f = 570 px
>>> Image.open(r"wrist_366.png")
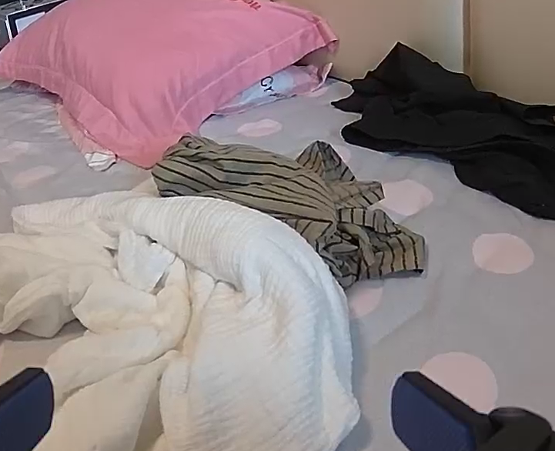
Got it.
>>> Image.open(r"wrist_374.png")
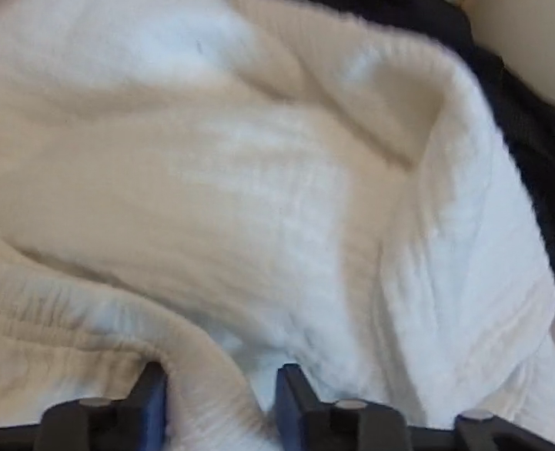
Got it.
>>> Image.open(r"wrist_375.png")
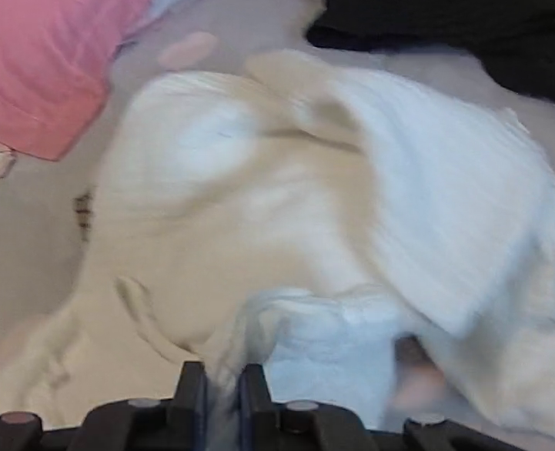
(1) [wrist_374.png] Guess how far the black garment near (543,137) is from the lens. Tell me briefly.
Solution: Maybe 424mm.
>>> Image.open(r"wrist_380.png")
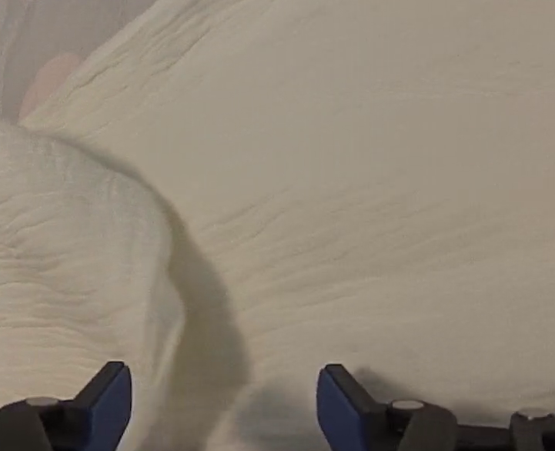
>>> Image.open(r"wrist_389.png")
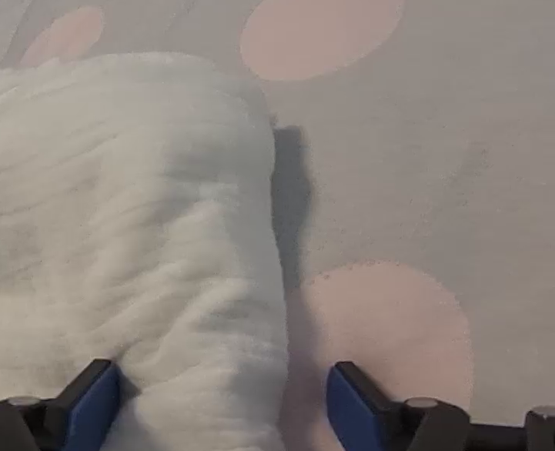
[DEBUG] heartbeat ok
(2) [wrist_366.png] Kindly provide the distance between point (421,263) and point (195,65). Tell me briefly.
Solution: About 520mm apart.
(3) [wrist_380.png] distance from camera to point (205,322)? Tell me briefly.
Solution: The depth is 225mm.
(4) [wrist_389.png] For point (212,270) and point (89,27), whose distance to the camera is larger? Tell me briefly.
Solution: The more distant is point (89,27).
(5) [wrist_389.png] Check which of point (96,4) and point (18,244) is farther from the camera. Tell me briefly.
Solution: Point (96,4) sits farther back.
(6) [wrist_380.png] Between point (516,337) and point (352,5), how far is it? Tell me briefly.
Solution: My estimate is 143mm.
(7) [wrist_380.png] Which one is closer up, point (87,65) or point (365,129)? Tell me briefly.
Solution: Closer: point (365,129)
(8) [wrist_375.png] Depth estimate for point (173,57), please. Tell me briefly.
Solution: Point (173,57) sits about 595mm away.
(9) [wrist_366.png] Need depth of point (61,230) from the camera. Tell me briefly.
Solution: Roughly 549mm.
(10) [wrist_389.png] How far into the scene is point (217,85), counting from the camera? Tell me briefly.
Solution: 161mm, roughly.
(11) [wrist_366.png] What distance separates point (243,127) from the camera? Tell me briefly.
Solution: Approximately 868mm.
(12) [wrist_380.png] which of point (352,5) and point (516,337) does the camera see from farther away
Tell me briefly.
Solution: Point (352,5) is the more distant one.
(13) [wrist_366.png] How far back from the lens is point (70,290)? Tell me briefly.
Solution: It's 478mm away.
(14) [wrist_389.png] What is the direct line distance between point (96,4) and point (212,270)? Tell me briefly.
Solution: Roughly 244mm in a straight line.
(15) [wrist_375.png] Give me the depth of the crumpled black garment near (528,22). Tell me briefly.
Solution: Its depth is about 419mm.
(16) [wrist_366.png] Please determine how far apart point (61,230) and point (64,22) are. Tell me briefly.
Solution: ~660mm
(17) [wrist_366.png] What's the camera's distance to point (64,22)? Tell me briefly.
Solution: Maybe 1032mm.
